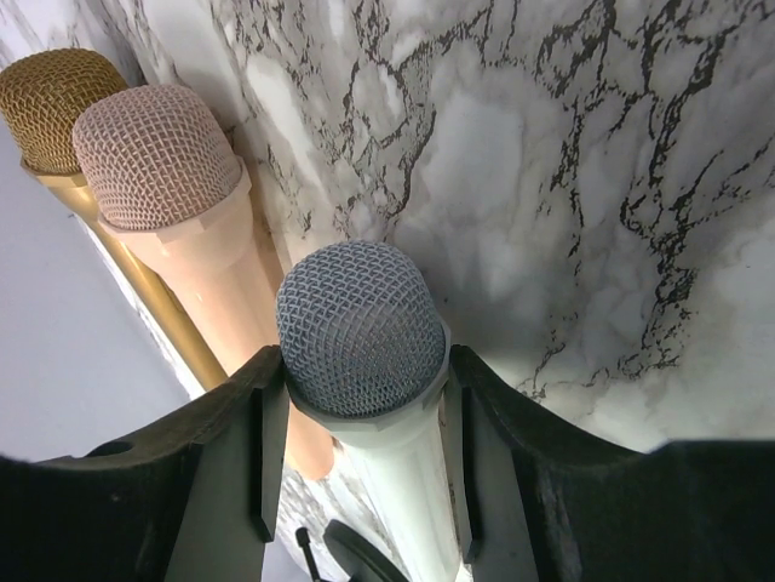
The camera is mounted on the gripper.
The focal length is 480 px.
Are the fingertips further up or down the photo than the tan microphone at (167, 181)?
Down.
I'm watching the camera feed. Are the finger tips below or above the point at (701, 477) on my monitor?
Above.
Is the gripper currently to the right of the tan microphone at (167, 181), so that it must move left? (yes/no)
Yes.
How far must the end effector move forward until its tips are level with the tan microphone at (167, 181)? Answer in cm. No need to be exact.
About 3 centimeters.
